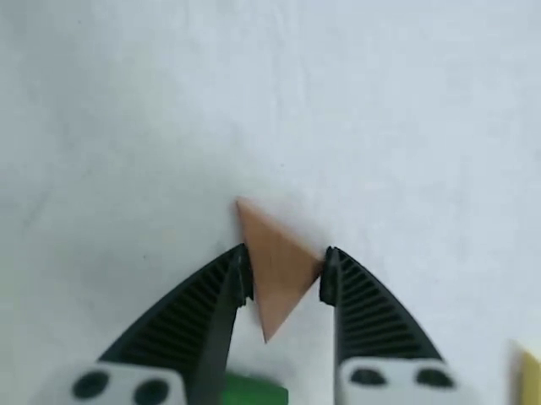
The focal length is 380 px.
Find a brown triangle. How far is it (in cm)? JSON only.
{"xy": [286, 267], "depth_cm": 12.3}
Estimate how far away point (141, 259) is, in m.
0.127
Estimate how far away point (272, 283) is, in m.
0.124
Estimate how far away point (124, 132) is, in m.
0.117
